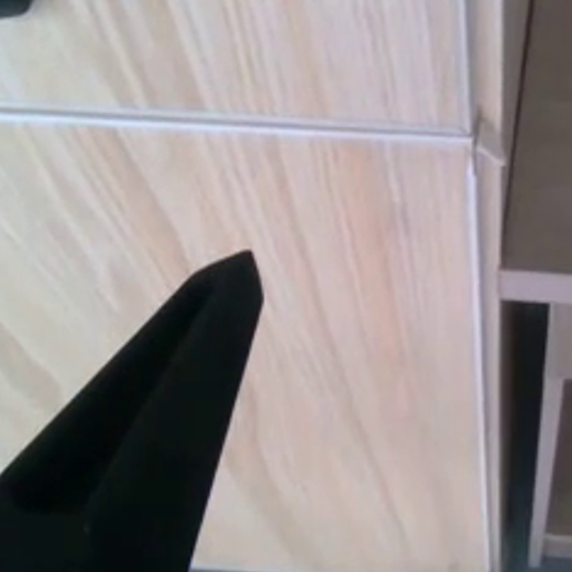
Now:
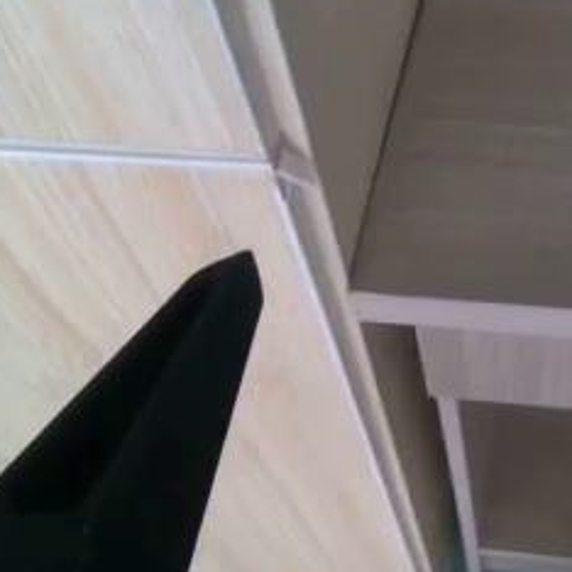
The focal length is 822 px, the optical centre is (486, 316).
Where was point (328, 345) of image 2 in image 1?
[475, 323]
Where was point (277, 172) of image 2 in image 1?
[475, 146]
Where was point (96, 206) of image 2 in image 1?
[278, 181]
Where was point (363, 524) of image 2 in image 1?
[451, 507]
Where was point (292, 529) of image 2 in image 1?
[376, 513]
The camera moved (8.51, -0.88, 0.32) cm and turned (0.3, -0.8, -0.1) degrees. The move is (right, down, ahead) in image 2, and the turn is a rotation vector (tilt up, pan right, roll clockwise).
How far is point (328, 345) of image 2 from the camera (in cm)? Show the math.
Match in image 1: (475, 323)
Lens distortion: small
Corrected for the turn = (475, 323) rotated by (-0.3, 0.8, 0.1) degrees = (486, 327)
Parallax in x = 486 - 328 = 158 px
Pixels from centre = 486 - 486 = 0 px
Depth = (focal length * move right - pixels from centre * move ahead) / parallax = (822 * 8.51 - 0 * 0.32) / 158 = (6995.22 - 0) / 158 = 6995.22 / 158 = 44.3 cm
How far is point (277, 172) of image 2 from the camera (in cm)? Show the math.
Match in image 1: (475, 146)
Lens distortion: small
Corrected for the turn = (475, 146) rotated by (-0.3, 0.8, 0.1) degrees = (487, 150)
Parallax in x = 487 - 277 = 210 px
Pixels from centre = 487 - 486 = 1 px
Depth = (focal length * move right - pixels from centre * move ahead) / parallax = (822 * 8.51 - 1 * 0.32) / 210 = (6995.22 - 0.32) / 210 = 6994.9 / 210 = 33.3 cm
